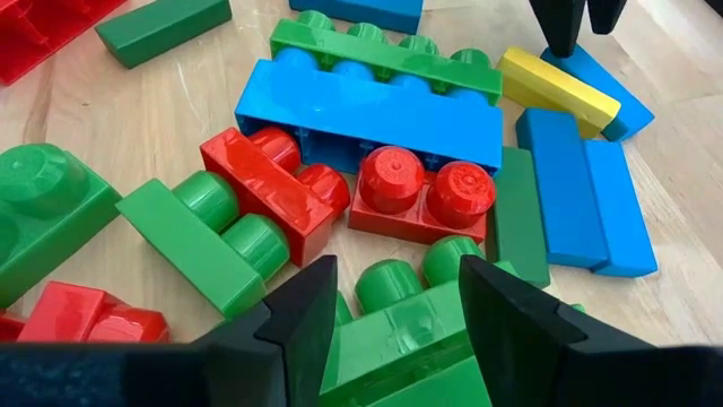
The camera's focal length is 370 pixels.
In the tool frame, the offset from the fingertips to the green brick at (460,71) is 1.6 inches right, 2.1 inches up and 4.5 inches forward.
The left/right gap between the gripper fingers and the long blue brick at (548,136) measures 3.6 inches right.
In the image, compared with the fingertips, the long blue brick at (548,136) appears higher.
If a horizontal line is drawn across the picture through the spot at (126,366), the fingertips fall above it.
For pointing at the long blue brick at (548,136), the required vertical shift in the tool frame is up.
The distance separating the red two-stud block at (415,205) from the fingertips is 2.5 inches.
